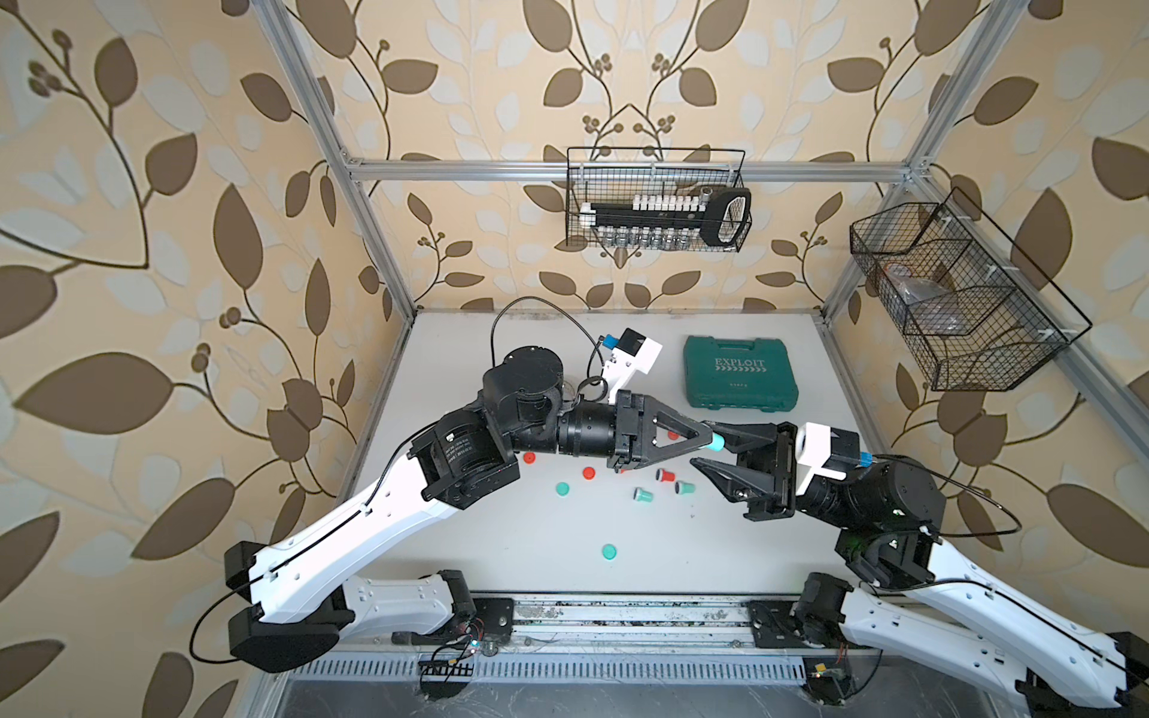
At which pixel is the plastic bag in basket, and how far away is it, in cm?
(931, 304), 70.7 cm
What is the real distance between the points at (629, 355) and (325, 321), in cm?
73.2
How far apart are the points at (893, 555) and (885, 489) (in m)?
0.108
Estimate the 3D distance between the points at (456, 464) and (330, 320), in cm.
68.3
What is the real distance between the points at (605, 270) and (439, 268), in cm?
43.8
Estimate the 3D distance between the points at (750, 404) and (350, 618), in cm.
82.9
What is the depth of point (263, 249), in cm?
73.1
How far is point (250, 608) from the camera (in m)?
0.379
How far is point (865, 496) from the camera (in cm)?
43.4
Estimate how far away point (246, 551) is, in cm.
41.0
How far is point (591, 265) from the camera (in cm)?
114.9
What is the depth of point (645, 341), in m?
0.486
